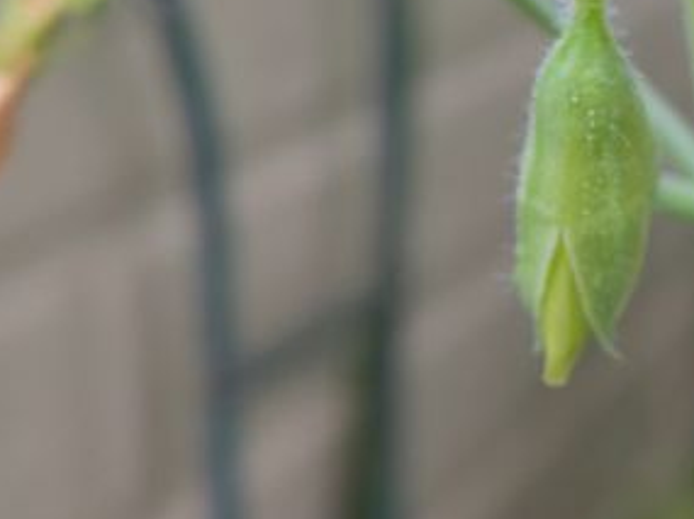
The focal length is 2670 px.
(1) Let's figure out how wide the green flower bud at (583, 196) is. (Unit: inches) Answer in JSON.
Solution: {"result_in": 0.3}
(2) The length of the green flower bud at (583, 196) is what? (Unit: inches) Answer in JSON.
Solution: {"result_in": 0.9}
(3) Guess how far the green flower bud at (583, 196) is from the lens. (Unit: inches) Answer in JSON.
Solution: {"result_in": 6.4}
